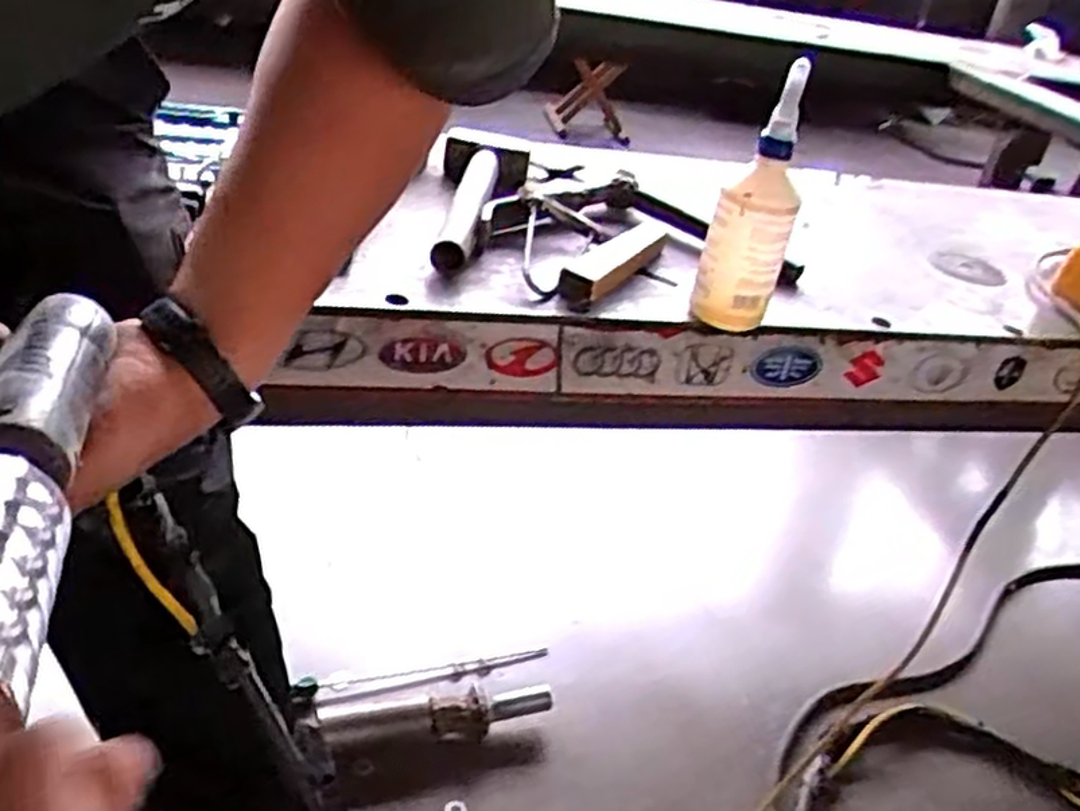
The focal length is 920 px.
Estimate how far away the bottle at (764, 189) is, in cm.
85.2
